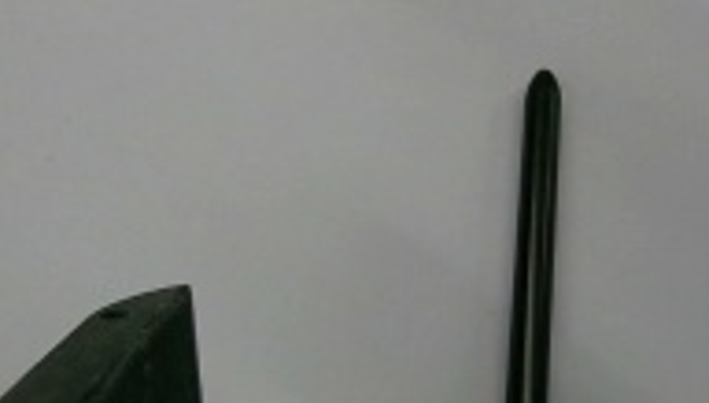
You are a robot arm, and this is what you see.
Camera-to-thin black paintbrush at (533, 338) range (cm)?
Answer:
14.1 centimeters
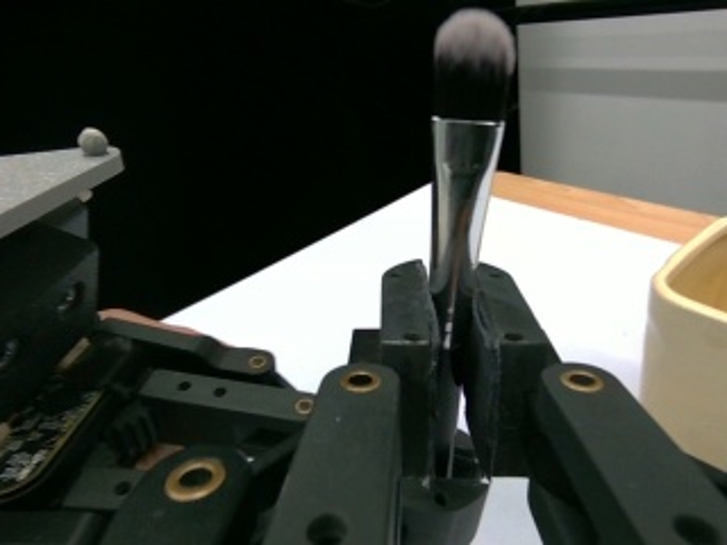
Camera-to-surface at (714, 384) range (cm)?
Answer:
17.1 centimeters
